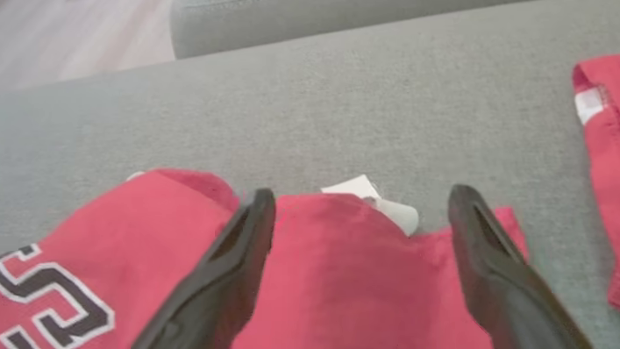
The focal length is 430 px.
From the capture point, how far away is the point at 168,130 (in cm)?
30.7

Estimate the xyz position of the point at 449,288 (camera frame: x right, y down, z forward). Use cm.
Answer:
(5.5, 4.5, 16.7)

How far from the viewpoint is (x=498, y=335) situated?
2.91 inches

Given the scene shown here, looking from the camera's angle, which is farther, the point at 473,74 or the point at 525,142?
the point at 473,74

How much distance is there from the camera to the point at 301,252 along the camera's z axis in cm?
15.1

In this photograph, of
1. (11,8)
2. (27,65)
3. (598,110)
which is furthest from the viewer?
(11,8)

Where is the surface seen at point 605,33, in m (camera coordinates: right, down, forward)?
(0.183, -0.088, 0.247)

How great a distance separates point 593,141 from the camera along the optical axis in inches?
6.55

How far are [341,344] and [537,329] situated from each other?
0.083m

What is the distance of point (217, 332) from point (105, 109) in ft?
1.078

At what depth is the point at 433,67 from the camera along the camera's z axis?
27.1cm

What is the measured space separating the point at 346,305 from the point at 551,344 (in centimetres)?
8.9

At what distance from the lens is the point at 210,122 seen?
0.298 m

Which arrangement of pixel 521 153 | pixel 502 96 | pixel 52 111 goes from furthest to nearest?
pixel 52 111 > pixel 502 96 > pixel 521 153

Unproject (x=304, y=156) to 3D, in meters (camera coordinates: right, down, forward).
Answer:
(-0.003, -0.010, 0.246)

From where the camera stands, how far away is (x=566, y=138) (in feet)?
0.659

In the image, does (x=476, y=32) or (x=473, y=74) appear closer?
(x=473, y=74)

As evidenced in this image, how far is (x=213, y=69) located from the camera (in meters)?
0.358

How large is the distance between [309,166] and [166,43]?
1113mm

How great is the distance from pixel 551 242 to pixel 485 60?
0.135m

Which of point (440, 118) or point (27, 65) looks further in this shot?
point (27, 65)

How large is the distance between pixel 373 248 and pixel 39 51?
1.630m

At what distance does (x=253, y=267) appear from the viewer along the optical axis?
0.092 metres
